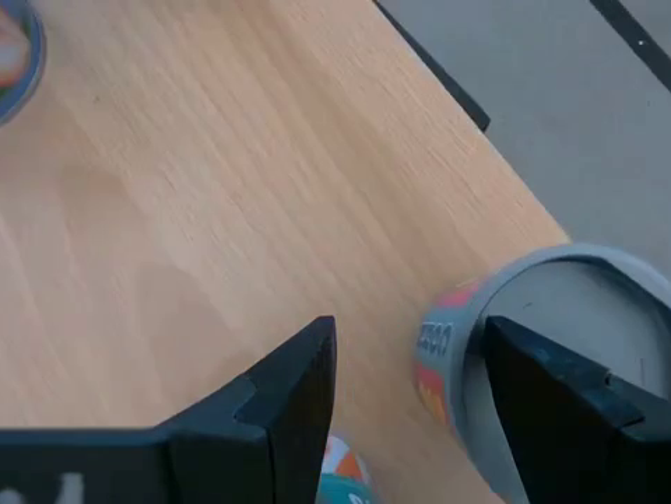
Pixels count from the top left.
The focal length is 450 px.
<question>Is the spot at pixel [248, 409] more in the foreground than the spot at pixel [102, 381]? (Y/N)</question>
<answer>Y</answer>
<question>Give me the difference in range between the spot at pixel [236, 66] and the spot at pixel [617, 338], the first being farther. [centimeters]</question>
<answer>5.9cm</answer>
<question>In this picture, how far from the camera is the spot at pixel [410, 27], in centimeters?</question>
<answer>123.6cm</answer>
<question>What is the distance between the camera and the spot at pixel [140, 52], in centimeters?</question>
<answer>17.5cm</answer>
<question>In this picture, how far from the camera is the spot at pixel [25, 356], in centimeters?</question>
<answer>16.0cm</answer>
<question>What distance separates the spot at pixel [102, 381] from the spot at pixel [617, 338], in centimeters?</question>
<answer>16.1cm</answer>
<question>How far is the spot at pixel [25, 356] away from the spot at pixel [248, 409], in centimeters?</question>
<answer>13.4cm</answer>
